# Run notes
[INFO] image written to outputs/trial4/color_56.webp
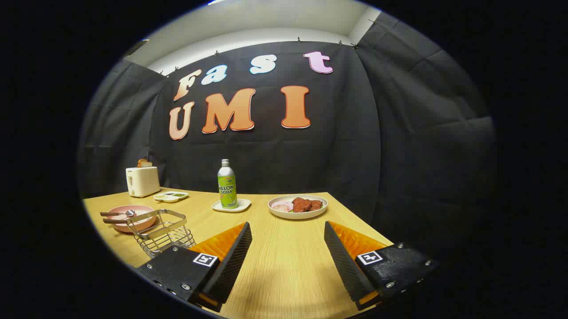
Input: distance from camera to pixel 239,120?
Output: 77.5 cm
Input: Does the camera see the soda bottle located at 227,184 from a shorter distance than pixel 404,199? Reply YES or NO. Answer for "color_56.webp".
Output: YES
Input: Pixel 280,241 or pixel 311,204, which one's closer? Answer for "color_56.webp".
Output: pixel 280,241
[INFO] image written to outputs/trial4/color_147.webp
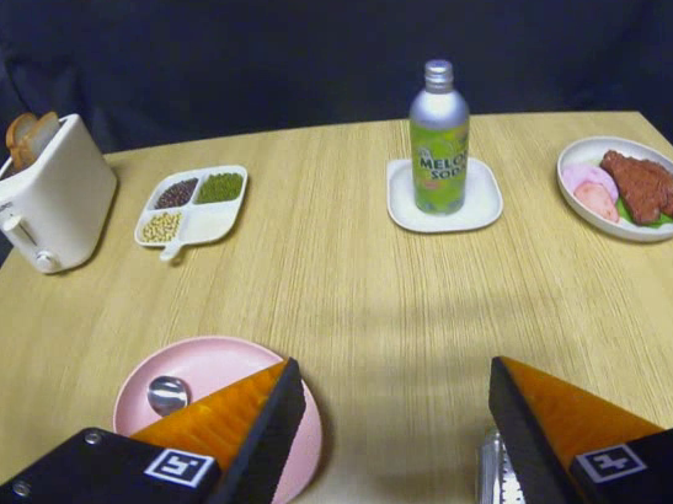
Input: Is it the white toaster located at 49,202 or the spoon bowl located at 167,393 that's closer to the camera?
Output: the spoon bowl
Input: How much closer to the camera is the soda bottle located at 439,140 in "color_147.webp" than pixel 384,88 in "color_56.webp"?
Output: 20.9 cm
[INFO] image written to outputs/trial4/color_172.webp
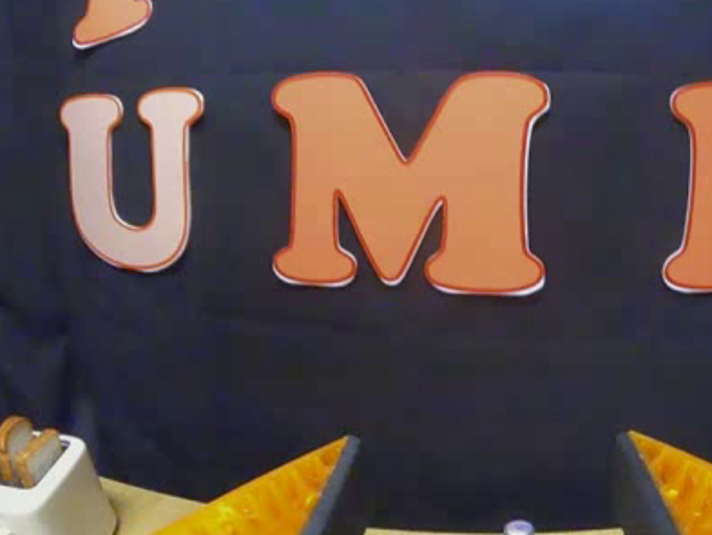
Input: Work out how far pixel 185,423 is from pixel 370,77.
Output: 68.7 cm
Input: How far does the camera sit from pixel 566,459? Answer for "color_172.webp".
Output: 77.2 cm
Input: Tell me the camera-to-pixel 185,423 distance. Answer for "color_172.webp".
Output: 94.2 cm
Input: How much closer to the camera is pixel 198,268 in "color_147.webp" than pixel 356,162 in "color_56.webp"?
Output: 25.8 cm
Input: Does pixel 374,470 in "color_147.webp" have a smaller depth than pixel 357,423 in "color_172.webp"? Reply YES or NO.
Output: YES
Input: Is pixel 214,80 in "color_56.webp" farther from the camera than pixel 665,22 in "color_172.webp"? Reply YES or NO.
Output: YES
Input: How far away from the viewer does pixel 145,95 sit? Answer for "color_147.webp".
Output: 74.2 cm
